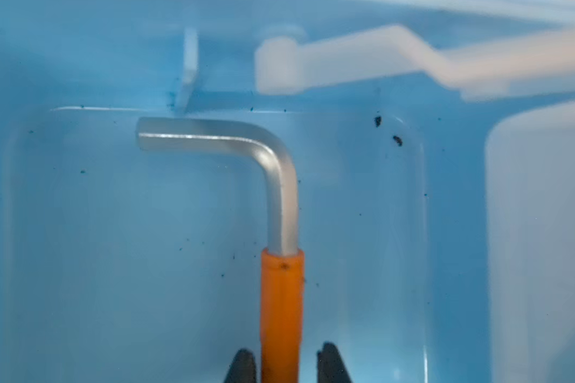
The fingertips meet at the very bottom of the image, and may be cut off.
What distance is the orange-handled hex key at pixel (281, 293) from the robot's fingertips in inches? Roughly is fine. 1 inch
